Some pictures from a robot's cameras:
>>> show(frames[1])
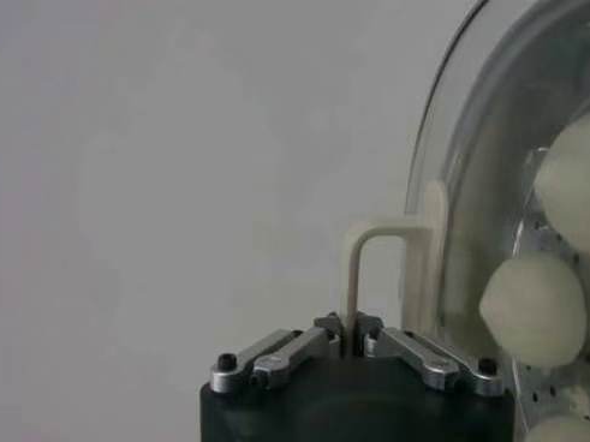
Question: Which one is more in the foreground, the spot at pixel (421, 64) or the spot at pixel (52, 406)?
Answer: spot at pixel (421, 64)

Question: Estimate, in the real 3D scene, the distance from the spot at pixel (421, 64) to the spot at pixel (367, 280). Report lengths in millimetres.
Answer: 277

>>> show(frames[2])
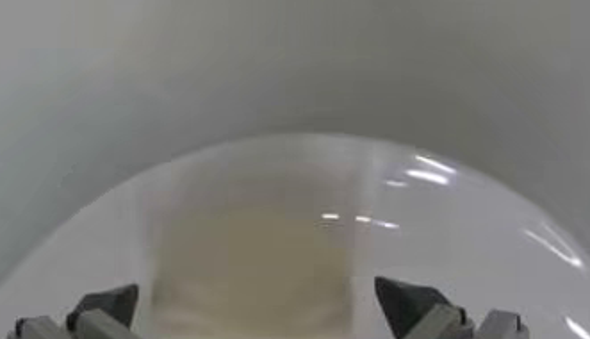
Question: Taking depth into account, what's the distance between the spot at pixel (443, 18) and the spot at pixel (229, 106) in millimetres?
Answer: 104

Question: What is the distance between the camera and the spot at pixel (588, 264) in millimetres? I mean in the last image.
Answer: 256

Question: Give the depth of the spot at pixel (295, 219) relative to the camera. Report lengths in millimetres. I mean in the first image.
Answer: 494

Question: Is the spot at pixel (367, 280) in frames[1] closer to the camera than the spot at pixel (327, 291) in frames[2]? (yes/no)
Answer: no

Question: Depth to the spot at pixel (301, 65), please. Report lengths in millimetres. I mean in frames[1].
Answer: 463

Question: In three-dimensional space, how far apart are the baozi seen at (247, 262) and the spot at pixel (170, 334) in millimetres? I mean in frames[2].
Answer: 44

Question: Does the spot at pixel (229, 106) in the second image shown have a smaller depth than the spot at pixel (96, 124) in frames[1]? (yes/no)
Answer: yes

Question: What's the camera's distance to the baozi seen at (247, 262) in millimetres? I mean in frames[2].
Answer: 241

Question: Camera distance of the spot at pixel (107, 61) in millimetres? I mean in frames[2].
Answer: 247

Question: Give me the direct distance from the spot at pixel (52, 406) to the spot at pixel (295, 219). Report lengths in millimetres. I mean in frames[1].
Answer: 447

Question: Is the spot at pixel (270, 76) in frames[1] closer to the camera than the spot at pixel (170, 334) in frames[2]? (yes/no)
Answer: no

